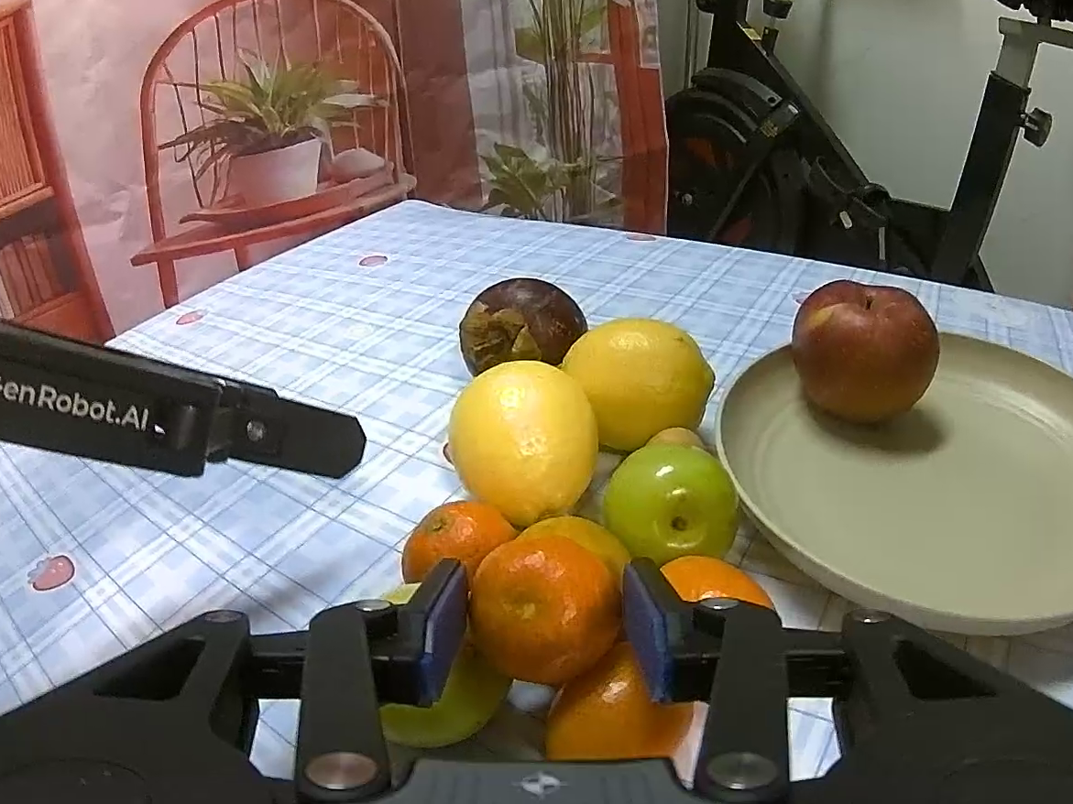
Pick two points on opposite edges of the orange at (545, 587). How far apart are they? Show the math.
Real size ~ 3.2 cm
Edge pixels: (545, 535), (545, 683)
Apparent size = 683 - 535 = 148 px
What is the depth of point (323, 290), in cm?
50.5
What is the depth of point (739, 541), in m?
0.239
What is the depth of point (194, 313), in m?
0.498
